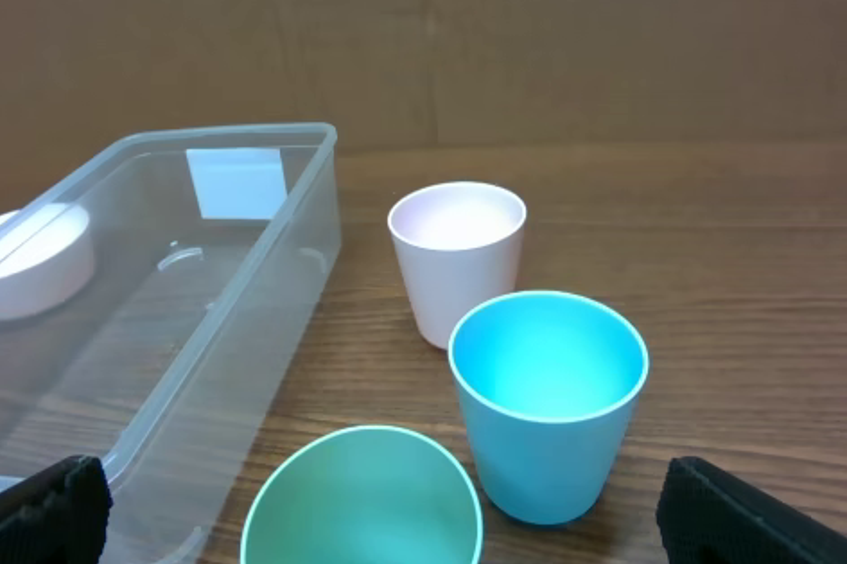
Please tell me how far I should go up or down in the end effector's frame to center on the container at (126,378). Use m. 0.146 down
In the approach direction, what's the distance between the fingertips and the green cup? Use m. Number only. 0.096
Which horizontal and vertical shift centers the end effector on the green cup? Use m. 0.005 to the left, 0.117 down
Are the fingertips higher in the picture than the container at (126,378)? no
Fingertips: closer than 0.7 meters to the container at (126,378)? yes
